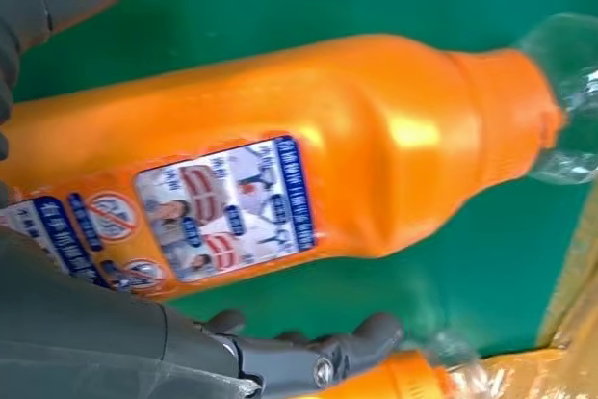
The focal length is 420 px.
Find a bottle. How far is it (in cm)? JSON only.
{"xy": [215, 173], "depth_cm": 15.1}
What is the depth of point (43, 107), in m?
0.142
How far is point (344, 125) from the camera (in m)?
0.151
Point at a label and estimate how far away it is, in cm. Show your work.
Pixel: (225, 199)
Opposite edges: (151, 230), (306, 190)
Span in pixels = √((306 - 151)² + (230 - 190)²) = 160 px
Actual span ≈ 6.1 cm
Depth = focal length · actual span / span in pixels = 420 · 6.1 / 160 = 16.0 cm
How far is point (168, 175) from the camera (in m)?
0.147
